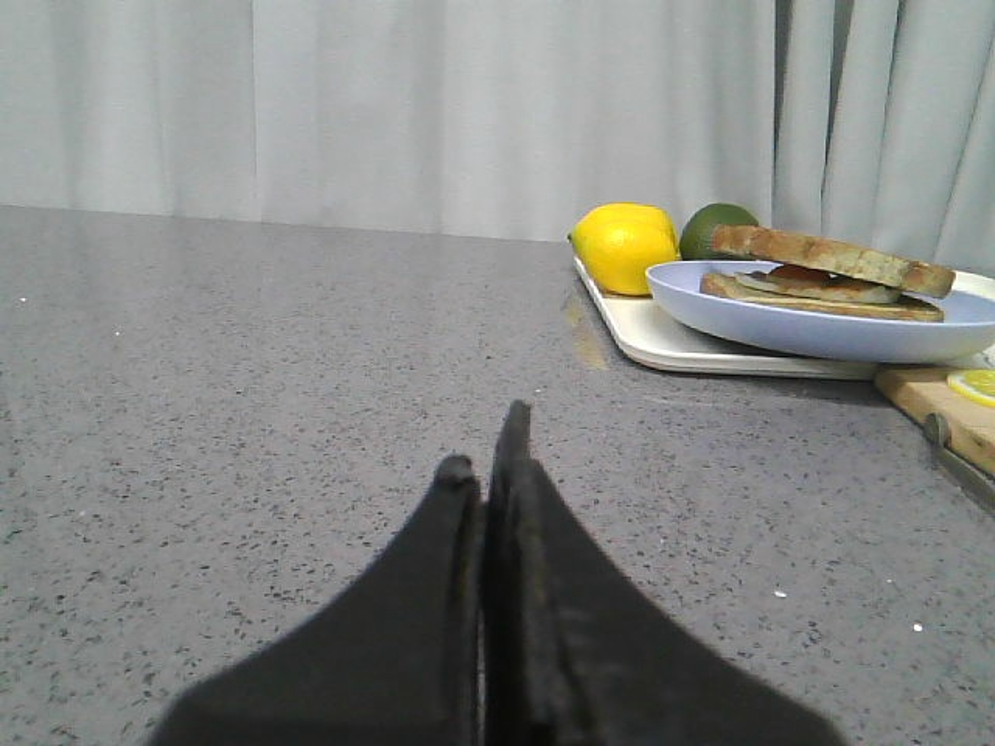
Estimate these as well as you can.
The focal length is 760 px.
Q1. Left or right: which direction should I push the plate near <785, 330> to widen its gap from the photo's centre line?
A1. right

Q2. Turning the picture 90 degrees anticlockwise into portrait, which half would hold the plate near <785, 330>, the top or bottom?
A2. top

